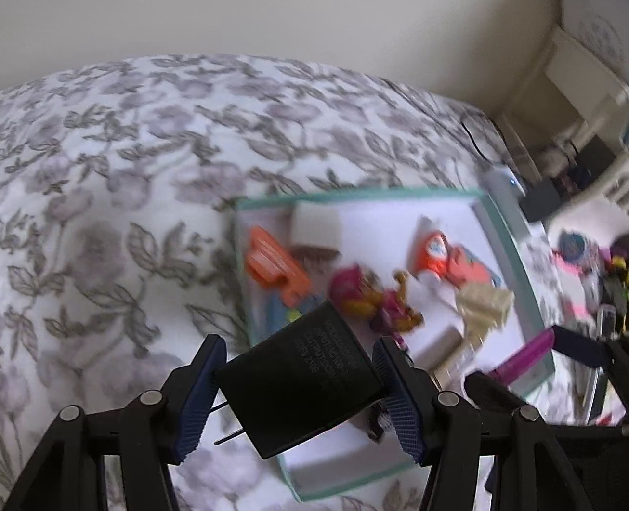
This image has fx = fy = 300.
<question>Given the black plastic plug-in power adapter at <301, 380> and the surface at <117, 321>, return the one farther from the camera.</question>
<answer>The surface at <117, 321></answer>
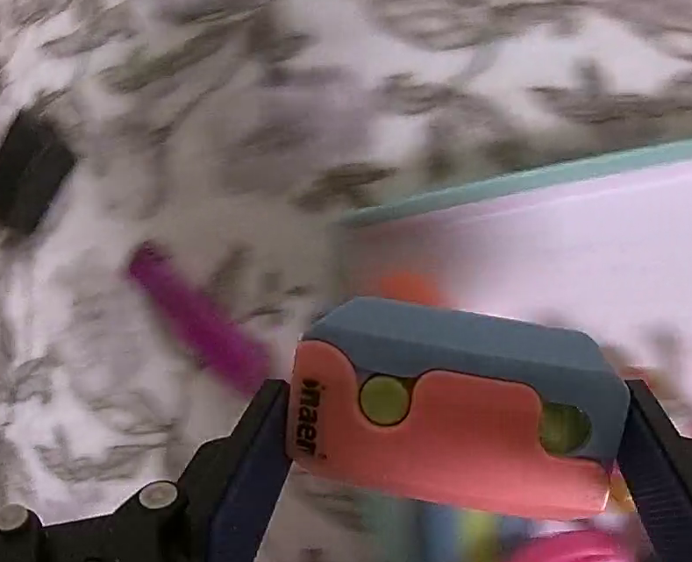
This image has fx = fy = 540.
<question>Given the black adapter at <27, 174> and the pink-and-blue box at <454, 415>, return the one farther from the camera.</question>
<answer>The black adapter</answer>
